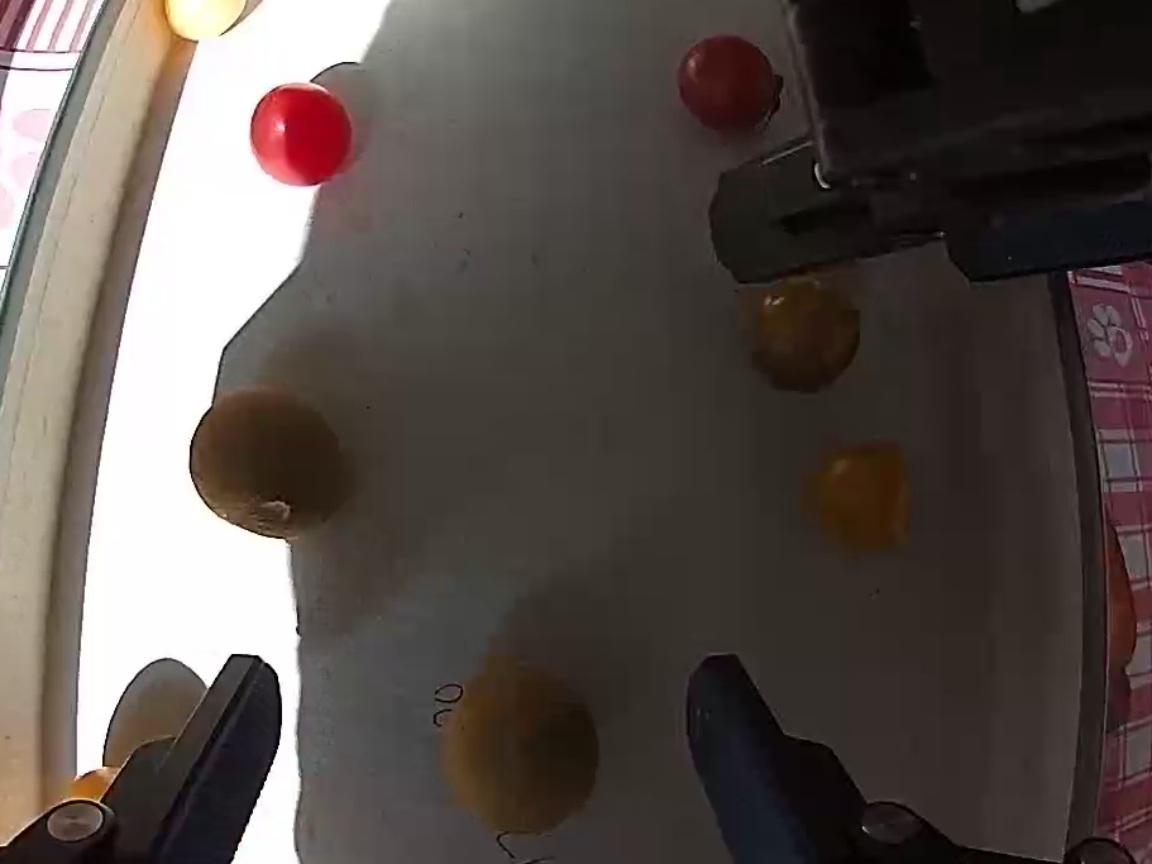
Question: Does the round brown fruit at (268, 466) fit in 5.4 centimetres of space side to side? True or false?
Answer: true

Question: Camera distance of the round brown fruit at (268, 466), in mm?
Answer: 126

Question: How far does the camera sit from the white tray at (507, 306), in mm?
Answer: 156

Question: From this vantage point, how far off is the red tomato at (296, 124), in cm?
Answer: 14.3

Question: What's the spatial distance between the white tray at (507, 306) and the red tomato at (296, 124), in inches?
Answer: 2.3

